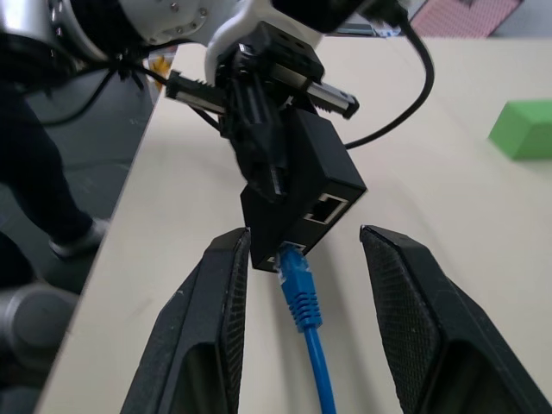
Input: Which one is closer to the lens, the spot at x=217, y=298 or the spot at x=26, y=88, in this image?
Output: The spot at x=217, y=298.
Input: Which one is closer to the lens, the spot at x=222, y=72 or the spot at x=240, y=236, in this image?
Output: The spot at x=240, y=236.
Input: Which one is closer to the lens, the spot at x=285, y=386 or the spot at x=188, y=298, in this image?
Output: The spot at x=188, y=298.
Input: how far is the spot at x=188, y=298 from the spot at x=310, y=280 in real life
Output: 3 inches.
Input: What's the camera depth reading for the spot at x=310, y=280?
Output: 5 inches.
